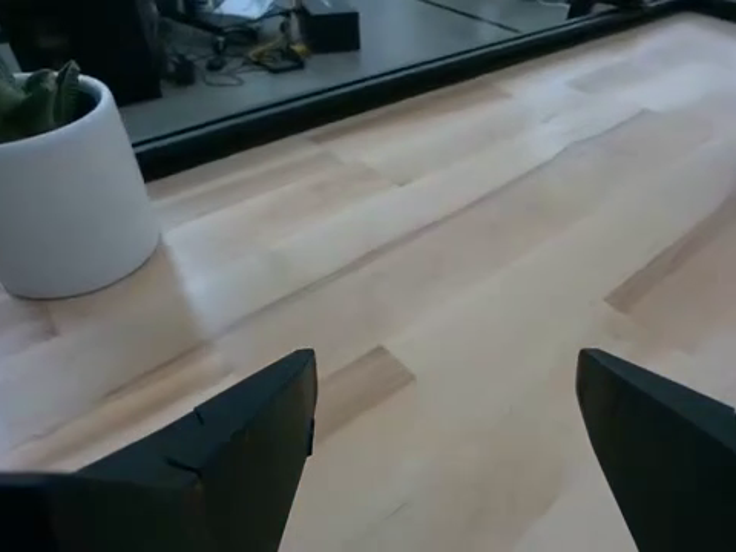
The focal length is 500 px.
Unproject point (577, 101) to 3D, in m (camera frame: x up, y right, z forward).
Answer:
(0.141, 0.170, 0.390)

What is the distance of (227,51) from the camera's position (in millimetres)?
3082

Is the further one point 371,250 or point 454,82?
point 454,82

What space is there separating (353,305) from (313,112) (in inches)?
7.24

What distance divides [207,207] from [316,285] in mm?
93

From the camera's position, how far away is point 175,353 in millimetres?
209

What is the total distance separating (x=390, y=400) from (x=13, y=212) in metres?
0.164

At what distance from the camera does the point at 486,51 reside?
43.3 cm

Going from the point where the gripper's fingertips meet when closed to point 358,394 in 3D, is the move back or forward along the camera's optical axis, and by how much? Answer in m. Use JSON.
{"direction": "forward", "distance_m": 0.082}

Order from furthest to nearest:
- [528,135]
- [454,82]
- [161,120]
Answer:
1. [161,120]
2. [454,82]
3. [528,135]

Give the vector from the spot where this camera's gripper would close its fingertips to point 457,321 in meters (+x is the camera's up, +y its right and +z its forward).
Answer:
(0.000, 0.021, 0.109)

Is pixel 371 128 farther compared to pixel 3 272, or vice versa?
pixel 371 128

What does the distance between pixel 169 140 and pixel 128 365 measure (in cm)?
15.9

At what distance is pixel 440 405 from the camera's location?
18.5cm

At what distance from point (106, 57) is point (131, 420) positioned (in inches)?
105.10

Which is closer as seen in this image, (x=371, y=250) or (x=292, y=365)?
(x=292, y=365)

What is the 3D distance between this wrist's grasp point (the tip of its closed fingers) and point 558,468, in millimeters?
86

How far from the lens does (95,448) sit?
0.179 meters

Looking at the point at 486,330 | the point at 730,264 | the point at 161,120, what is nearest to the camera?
the point at 486,330

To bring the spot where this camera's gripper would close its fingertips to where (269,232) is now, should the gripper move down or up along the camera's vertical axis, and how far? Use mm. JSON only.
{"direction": "up", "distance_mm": 43}

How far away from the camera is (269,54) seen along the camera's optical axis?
301.1 centimetres

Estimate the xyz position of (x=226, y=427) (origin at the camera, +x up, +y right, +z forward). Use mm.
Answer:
(-21, -20, 71)

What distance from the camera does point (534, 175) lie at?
0.306 metres

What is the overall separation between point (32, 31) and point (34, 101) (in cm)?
252.6

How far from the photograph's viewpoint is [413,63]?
402 mm

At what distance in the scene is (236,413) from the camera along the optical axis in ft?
0.246

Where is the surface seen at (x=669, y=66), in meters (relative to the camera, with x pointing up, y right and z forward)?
(0.201, 0.288, 0.452)
